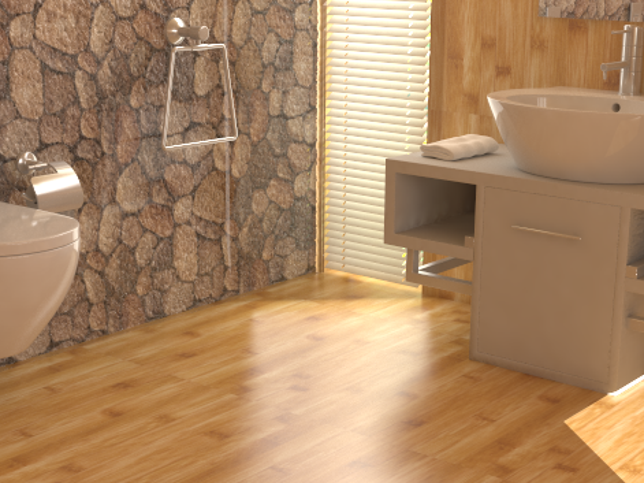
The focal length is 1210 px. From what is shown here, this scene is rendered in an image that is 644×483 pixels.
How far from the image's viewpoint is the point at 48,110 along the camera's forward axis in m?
3.48

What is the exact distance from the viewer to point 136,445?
2975 millimetres

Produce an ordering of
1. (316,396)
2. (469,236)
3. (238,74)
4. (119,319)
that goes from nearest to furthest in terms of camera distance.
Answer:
(316,396), (469,236), (119,319), (238,74)

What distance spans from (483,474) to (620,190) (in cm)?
90

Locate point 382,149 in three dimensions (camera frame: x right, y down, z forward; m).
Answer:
(0.22, -0.33, 4.33)

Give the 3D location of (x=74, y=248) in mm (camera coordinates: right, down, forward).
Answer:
(-607, 18, 2996)

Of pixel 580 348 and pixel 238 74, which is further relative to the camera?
pixel 238 74

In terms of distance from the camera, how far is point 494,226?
3.48 meters

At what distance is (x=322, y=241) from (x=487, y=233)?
1.15 m

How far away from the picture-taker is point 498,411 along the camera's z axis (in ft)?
10.5

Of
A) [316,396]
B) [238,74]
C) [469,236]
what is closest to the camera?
[316,396]

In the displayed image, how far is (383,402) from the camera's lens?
10.7ft

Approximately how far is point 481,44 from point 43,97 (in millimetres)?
1428

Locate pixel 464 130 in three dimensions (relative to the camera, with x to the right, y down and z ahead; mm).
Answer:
(478, -371, 4076)

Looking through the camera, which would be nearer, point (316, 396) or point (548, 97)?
point (316, 396)

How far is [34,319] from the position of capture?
3002mm

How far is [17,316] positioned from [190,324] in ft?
3.39

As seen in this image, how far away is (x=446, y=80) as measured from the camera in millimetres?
4088

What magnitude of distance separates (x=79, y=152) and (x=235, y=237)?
0.76 m

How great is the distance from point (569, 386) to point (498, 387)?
0.20 m

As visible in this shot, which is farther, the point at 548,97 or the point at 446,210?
the point at 446,210

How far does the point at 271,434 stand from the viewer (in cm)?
305

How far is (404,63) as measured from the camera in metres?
4.18
